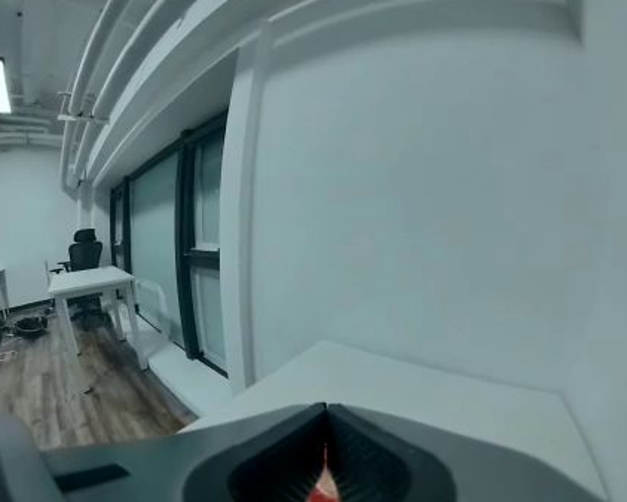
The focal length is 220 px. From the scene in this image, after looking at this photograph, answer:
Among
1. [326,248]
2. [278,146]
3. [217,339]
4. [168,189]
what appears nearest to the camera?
[326,248]

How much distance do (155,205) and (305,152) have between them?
1.960 metres

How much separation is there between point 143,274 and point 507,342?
9.747ft

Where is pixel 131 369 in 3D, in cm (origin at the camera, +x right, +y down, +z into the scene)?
(-149.7, 87.6, 137.4)

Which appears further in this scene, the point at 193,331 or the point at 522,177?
the point at 193,331

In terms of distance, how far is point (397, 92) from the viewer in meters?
0.470

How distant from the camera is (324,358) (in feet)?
1.570

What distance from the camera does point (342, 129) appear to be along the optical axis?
0.554 meters

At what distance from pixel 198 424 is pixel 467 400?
0.473 metres

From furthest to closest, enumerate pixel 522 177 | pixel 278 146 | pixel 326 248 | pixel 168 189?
pixel 168 189 > pixel 278 146 > pixel 326 248 > pixel 522 177

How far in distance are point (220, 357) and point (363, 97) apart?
66.26 inches

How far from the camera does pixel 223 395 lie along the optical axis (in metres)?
1.146

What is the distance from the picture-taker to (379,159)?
50.3 centimetres

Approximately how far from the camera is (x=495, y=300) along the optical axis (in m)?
0.364

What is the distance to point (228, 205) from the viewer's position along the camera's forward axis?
2.456ft

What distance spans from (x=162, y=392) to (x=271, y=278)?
1.308m

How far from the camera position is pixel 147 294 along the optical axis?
2.127 meters

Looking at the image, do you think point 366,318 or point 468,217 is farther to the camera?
point 366,318

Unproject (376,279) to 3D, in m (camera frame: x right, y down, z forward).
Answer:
(0.149, 0.066, 0.512)

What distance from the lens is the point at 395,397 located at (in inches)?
13.10

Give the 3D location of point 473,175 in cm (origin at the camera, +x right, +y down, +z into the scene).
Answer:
(31.6, -16.4, 39.1)

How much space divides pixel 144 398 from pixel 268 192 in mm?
1532
